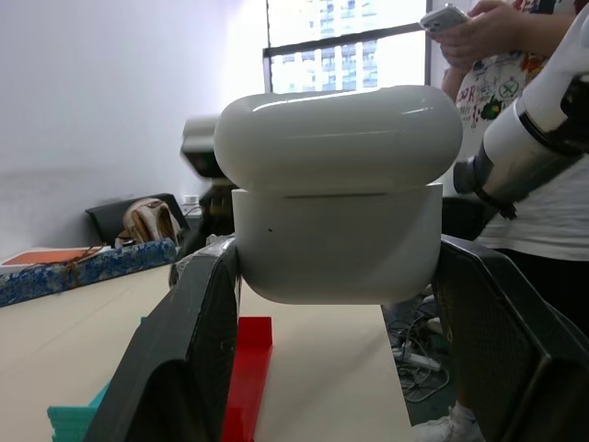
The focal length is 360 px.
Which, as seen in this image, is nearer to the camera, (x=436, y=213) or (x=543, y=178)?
(x=436, y=213)

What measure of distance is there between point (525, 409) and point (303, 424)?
268 mm

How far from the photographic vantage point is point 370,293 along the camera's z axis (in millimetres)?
89

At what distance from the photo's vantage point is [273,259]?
0.091 meters

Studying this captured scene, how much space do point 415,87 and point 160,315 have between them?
6.7 cm

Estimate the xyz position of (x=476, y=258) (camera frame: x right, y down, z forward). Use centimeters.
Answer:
(3.9, 0.7, 7.6)

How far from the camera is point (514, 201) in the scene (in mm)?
326

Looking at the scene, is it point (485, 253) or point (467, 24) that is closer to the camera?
point (485, 253)

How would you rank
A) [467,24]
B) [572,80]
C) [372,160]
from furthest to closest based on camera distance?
1. [467,24]
2. [572,80]
3. [372,160]

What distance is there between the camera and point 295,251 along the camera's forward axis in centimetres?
9.0

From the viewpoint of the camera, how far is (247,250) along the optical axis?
9.2 centimetres

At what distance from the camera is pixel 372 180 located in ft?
0.249

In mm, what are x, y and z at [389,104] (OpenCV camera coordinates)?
(19, -24, 72)

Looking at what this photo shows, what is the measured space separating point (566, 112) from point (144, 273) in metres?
0.713

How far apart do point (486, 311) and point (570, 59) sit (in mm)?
248

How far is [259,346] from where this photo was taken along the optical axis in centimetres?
40.4

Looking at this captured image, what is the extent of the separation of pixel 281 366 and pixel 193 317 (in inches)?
13.25

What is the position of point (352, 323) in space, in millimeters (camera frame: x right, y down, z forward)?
(77, 126, 462)

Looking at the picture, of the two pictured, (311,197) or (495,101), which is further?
(495,101)

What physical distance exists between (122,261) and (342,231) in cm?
75.1

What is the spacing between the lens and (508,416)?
6.4 cm

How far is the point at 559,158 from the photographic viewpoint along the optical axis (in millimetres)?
266

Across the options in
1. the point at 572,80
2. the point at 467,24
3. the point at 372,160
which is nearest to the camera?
the point at 372,160
